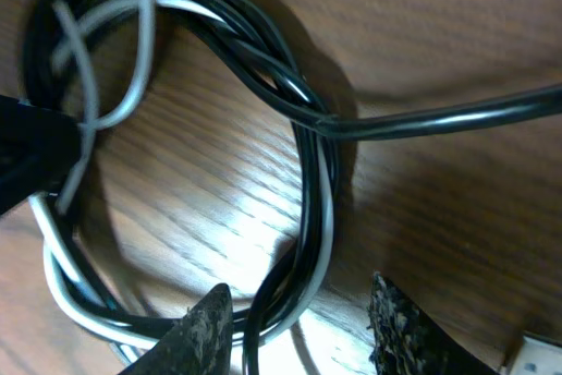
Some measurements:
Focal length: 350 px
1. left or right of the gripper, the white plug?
right
